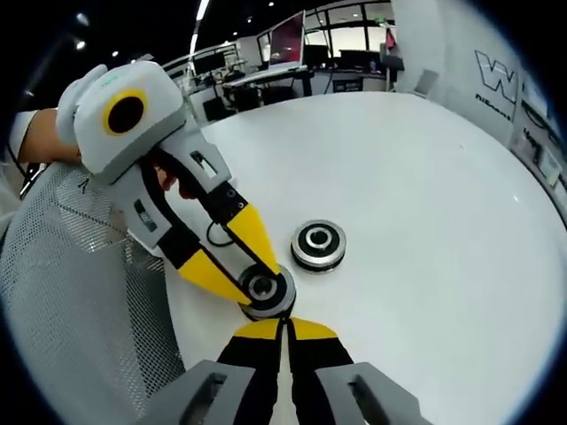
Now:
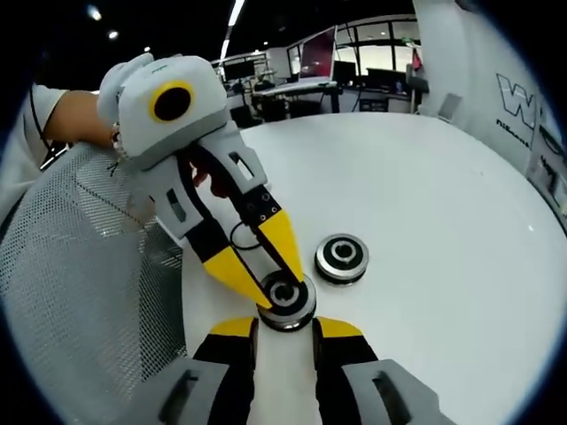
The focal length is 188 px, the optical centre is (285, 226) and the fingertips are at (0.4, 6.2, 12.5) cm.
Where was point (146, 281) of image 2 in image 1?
[133, 290]
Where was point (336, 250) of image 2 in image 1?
[311, 237]
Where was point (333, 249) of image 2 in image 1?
[308, 236]
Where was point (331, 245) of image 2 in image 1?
[306, 233]
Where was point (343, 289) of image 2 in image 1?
[322, 277]
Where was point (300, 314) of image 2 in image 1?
[280, 306]
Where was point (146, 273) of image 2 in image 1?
[132, 282]
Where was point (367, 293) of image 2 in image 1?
[345, 280]
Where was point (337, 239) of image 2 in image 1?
[311, 226]
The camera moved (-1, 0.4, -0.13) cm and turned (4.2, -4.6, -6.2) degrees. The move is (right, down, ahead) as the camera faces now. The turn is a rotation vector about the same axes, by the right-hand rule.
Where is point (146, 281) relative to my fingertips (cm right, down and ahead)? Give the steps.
In image 1: (133, 290)
Lens distortion: too large to triangulate
Depth by eye ≈ 14.7 cm
Right of the camera ≈ -14.2 cm
Down from the camera ≈ 5.5 cm
Offset = (right, down, depth) - fingertips = (-14.2, 5.5, 14.7) - (0.4, 6.2, 12.5) = (-14.6, -0.7, 2.2) cm
If I closed now, would that point be between the fingertips? no
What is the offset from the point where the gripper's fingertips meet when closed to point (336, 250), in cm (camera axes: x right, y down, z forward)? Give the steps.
In image 1: (311, 237)
Lens distortion: too large to triangulate
Depth by eye ≈ 14.2 cm
Right of the camera = (x - centre x) × depth / focal length = (336 - 285) × 14.2 / 188 = 3.9 cm
Down from the camera = (y - centre y) × depth / focal length = (250 - 226) × 14.2 / 188 = 1.8 cm
Offset = (right, down, depth) - fingertips = (3.9, 1.8, 14.2) - (0.4, 6.2, 12.5) = (3.5, -4.4, 1.7) cm
If I closed now, would that point be between the fingertips? no
